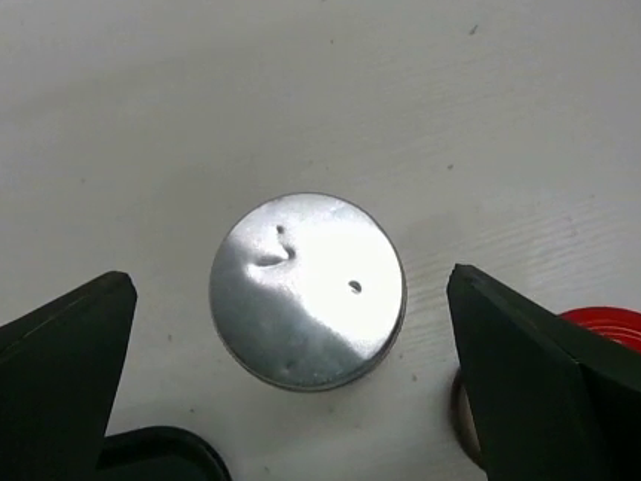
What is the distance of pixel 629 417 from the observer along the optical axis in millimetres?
66

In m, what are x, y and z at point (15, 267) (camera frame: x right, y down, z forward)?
(-0.178, 0.016, 0.338)

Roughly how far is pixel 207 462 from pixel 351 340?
0.513ft

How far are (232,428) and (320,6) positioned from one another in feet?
0.84

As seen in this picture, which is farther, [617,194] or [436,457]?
[617,194]

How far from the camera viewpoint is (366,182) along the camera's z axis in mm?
333

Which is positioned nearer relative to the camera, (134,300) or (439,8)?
(134,300)

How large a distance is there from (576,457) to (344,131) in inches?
10.98

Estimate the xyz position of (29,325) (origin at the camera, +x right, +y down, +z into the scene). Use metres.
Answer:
(-0.052, 0.015, 0.104)

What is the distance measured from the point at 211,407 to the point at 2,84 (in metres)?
0.25

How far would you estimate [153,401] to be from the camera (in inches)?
12.33

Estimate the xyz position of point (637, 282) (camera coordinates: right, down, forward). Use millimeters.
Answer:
(165, 21, 308)

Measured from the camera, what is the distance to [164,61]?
0.36 metres

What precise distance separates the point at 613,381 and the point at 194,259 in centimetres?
27.7

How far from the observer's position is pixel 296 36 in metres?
0.36

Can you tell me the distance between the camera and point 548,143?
1.084 feet

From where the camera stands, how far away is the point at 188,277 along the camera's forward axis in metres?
0.33

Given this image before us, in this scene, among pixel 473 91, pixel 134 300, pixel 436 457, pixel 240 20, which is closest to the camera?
pixel 134 300

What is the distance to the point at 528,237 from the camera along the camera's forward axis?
31.8cm

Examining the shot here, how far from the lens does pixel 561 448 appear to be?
0.277ft

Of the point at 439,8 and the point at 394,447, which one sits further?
the point at 439,8

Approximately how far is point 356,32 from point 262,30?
6.0 centimetres

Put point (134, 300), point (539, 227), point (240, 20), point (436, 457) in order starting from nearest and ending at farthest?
point (134, 300)
point (436, 457)
point (539, 227)
point (240, 20)
